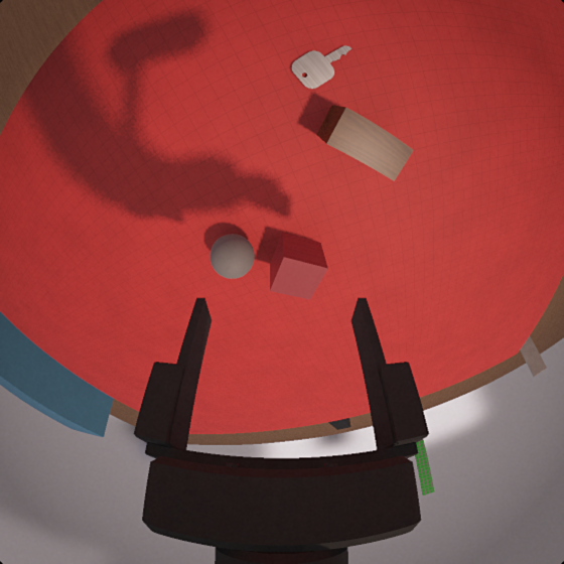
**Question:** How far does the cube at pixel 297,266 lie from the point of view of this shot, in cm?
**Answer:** 20.1 cm

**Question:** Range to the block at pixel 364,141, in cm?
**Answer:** 13.2 cm

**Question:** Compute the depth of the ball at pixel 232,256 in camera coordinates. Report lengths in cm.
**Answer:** 19.5 cm

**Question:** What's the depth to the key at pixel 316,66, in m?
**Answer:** 0.125 m

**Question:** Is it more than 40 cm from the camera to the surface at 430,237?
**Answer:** Nope

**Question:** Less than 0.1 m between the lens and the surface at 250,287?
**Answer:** Nope

